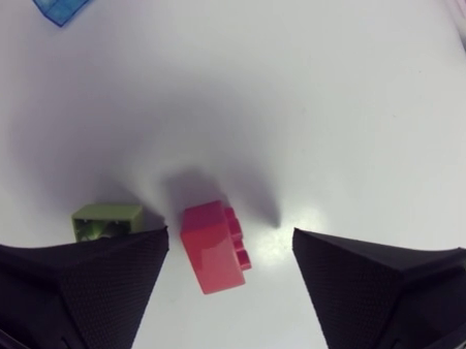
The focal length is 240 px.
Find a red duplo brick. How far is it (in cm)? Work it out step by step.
Position in the image: (215, 246)
Opposite edges: (187, 253), (233, 242)
Apparent size = sqrt((233 - 187)^2 + (253 - 242)^2) = 47 px
True size ≈ 1.8 cm
Depth = focal length * true size / apparent size = 240 * 1.8 / 47 = 9.2 cm
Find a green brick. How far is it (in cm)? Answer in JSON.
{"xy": [106, 219], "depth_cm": 9.2}
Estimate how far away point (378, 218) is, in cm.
13.6
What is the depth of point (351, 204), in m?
0.130
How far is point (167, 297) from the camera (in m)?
0.124
